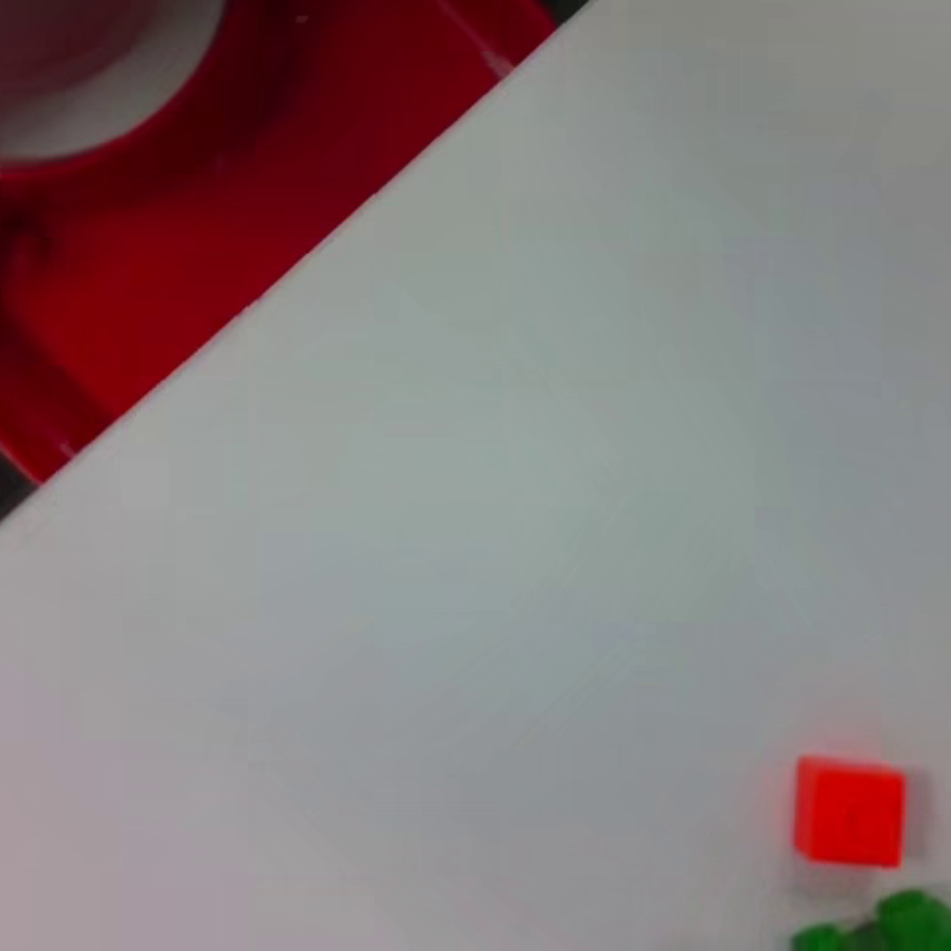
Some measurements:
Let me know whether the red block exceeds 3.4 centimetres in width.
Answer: no
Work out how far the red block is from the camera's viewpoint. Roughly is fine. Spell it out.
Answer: twenty centimetres
